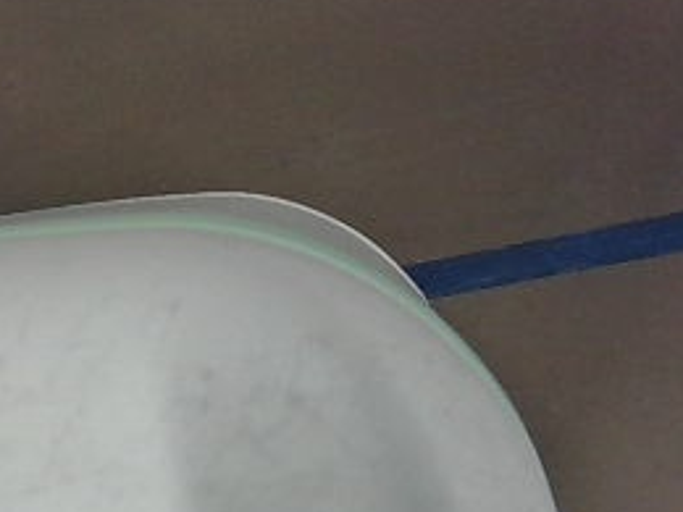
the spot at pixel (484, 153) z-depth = 32 cm.
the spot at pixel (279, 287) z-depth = 15 cm.
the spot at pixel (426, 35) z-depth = 32 cm.
